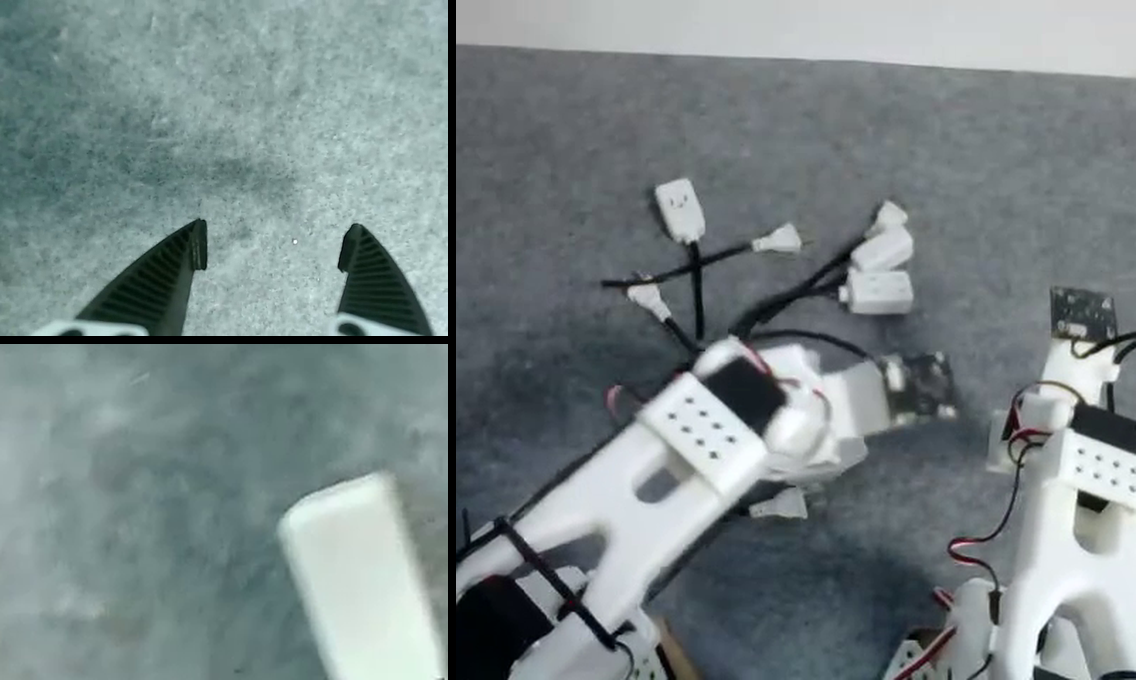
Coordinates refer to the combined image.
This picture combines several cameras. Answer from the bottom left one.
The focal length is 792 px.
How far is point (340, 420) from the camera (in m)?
0.172
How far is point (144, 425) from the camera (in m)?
0.183
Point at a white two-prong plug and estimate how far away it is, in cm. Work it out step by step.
Position in the image: (357, 612)
Edge pixels: (315, 639), (432, 603)
Size in pixels = sqrt((432 - 315)^2 + (639 - 603)^2) = 122 px
Real size: about 2.6 cm
Depth = focal length * real size / size in pixels = 792 * 2.6 / 122 = 16.9 cm
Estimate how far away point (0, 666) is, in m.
0.202
